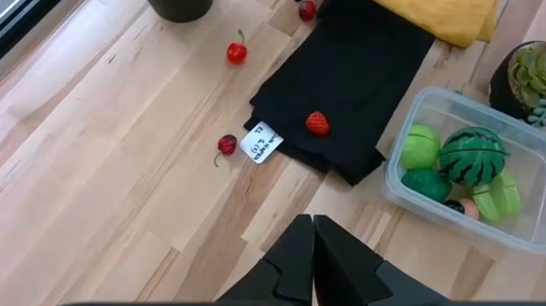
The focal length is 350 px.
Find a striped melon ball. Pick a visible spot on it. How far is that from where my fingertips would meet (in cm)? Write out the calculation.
Where the fingertips would meet: pixel (318, 233), depth ~ 11.0 cm
Striped melon ball: pixel (474, 153), depth ~ 34.1 cm
Forward = object depth - fingertip depth = 34.1 - 11.0 = 23.1 cm
Right of the fingertips ~ 17.4 cm
Down from the fingertips ~ -3.7 cm
Distance = sqrt(forward**2 + right**2 + down**2) = sqrt(23.1**2 + 17.4**2 + (-3.7)**2) = 29.2 cm
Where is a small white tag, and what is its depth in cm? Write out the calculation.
Pixel: (260, 141)
Edge pixels: (248, 154), (272, 130)
Apparent size = sqrt((272 - 248)**2 + (154 - 130)**2) = 34 px
Real size ~ 4.1 cm
Depth = focal length * real size / apparent size = 350 * 4.1 / 34 = 42.2 cm
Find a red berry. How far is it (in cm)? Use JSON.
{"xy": [306, 8], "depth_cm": 45.3}
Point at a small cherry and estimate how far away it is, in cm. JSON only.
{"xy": [236, 51], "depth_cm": 42.5}
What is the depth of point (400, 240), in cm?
39.5
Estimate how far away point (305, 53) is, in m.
0.45
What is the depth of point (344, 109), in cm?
42.2
